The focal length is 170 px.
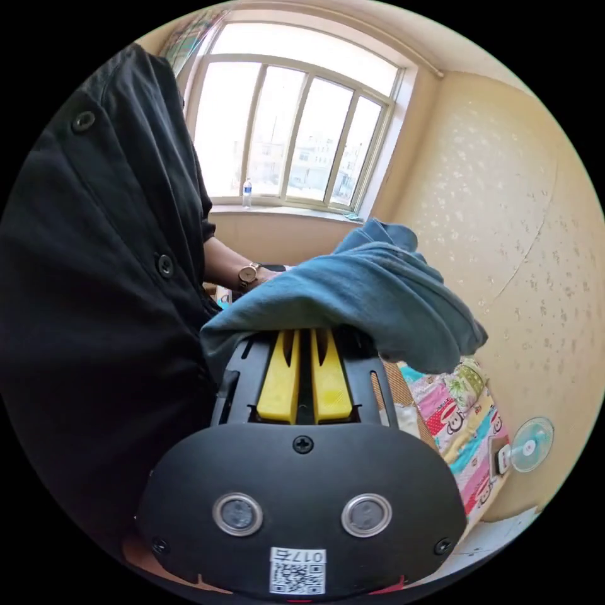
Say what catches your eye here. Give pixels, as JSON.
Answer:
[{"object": "jeans", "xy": [359, 302]}, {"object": "watch", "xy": [247, 275]}, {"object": "window", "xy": [283, 138]}, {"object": "patterned bedcover", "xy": [466, 416]}]

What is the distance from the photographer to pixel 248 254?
1.728 metres
